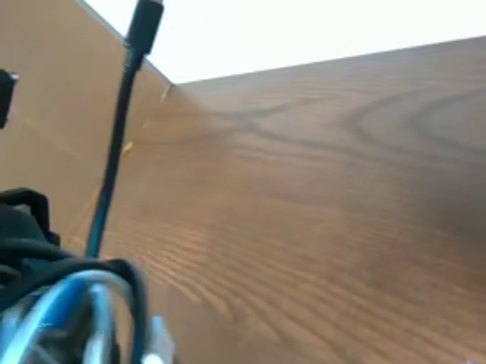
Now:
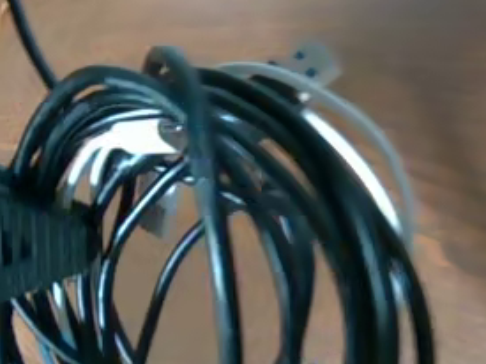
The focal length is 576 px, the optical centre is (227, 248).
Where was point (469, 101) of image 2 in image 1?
[473, 297]
